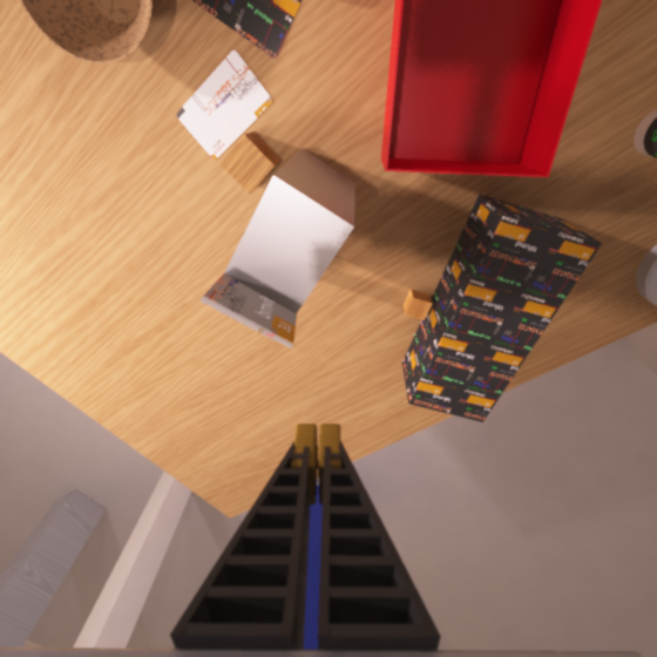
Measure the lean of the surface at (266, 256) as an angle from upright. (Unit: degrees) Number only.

90

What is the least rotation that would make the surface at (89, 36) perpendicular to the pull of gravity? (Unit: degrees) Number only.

57

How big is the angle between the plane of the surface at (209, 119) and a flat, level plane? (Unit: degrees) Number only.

0

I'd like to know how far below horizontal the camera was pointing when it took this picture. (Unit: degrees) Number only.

59

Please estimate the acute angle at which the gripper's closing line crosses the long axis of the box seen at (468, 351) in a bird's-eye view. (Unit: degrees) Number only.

74

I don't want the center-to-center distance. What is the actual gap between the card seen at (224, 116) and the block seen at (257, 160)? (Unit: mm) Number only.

6

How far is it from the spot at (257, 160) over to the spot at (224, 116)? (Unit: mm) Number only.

64

